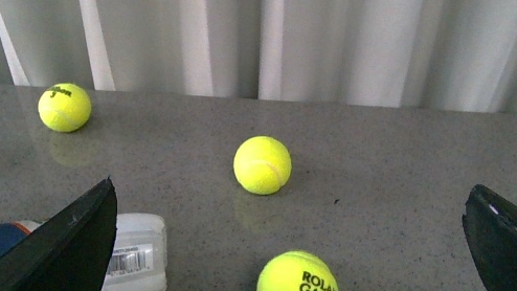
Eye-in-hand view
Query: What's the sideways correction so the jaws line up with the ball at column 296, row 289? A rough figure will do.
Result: 3 cm to the right.
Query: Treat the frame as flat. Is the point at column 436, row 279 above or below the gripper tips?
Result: Below.
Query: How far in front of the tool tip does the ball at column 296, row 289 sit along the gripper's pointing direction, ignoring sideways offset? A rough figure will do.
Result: 13 cm.
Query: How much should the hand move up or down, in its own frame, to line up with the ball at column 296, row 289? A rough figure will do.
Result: 22 cm down.
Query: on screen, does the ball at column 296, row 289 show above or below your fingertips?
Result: Below.
